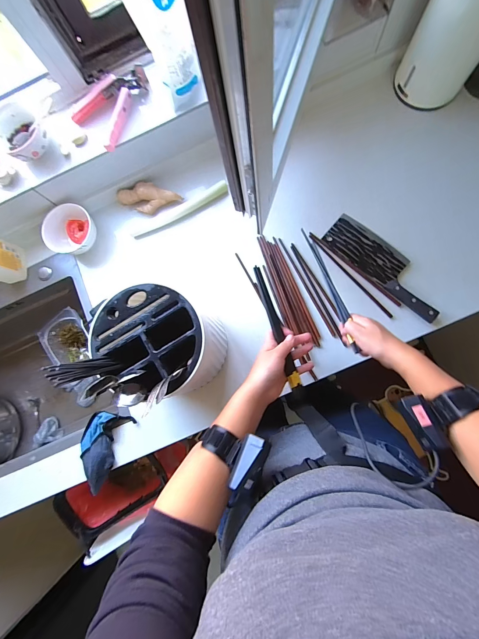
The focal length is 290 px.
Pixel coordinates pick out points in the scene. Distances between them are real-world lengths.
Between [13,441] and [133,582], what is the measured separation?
84.9 centimetres

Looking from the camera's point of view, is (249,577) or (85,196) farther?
(85,196)

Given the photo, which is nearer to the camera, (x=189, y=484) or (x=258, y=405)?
(x=189, y=484)

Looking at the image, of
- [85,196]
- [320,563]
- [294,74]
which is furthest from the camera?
[85,196]

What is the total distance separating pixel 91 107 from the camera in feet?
1.980

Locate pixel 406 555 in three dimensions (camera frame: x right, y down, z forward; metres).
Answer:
(0.108, 0.152, 0.186)

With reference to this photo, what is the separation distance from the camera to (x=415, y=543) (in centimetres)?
19.2

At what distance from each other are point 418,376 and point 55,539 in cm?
162.4

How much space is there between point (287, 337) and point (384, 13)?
69.5cm

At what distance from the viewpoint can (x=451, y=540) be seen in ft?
0.619

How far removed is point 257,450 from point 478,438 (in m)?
0.269

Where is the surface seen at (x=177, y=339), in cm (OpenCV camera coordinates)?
(-9.4, 3.1, 43.5)

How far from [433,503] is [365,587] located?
0.849 ft

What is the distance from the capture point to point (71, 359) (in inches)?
28.48

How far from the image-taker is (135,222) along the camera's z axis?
70.7cm

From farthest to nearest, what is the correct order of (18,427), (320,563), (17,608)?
(17,608) → (18,427) → (320,563)

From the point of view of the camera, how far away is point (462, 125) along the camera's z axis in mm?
688

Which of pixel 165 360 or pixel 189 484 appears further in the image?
pixel 165 360

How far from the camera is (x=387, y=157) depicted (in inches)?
30.87

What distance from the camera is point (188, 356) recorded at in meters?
0.455

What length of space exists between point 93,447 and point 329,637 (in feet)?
1.960

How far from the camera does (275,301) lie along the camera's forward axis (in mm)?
645

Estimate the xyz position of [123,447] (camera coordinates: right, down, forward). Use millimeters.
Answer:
(-260, 286, 644)
